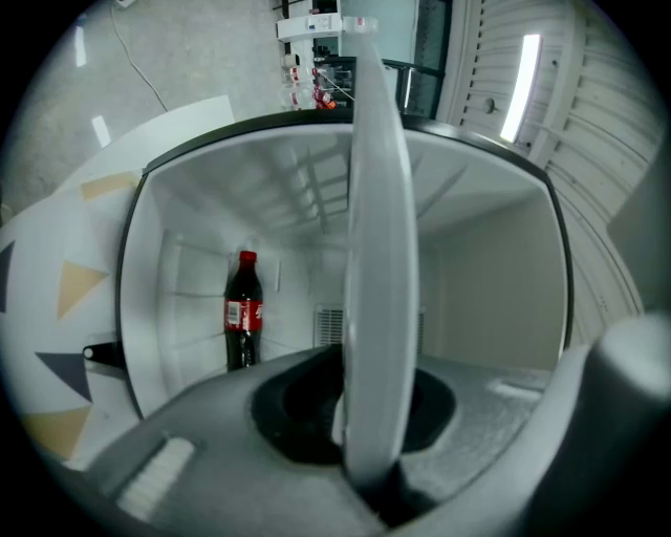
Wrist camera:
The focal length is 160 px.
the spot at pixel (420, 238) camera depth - 26.0 cm.
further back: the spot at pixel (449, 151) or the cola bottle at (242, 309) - The cola bottle at (242, 309).
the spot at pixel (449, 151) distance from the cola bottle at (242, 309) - 31.6 cm.
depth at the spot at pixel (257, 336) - 24.2 cm.
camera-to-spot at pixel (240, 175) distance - 12.3 cm.
